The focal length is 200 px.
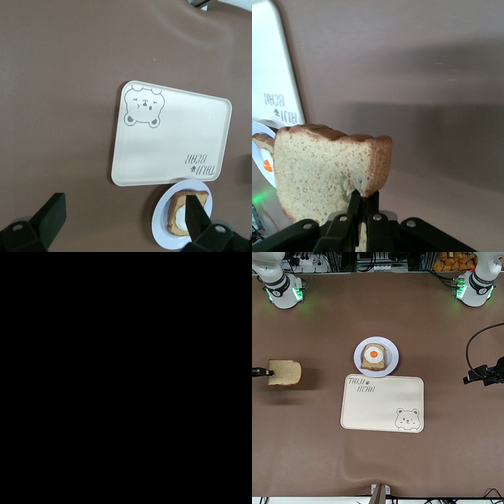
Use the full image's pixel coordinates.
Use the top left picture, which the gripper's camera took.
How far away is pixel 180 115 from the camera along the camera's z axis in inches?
22.36

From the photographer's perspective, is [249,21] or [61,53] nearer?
[61,53]

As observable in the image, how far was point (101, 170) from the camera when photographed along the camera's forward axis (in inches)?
19.86

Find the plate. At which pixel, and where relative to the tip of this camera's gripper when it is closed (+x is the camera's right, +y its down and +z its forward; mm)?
[161, 226], offset (99, 221, 403)

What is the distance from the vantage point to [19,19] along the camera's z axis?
0.402m

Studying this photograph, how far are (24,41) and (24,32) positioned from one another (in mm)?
17

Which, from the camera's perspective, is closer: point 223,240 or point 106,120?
point 223,240

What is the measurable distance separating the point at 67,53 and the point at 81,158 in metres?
0.236

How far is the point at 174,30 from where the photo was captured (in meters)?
0.529

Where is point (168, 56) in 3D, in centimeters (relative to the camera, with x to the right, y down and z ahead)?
(11.3, -18.2, 53.2)

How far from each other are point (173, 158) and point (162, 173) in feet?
0.174

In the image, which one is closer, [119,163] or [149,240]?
[119,163]

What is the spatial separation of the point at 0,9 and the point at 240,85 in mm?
664

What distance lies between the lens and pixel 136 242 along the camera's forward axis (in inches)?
22.53

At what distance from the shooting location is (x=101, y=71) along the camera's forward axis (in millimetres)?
473

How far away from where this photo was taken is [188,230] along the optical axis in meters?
0.138

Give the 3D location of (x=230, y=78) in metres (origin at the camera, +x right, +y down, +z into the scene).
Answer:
(0.332, -0.151, 0.624)

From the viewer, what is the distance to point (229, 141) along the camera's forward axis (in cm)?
66.0
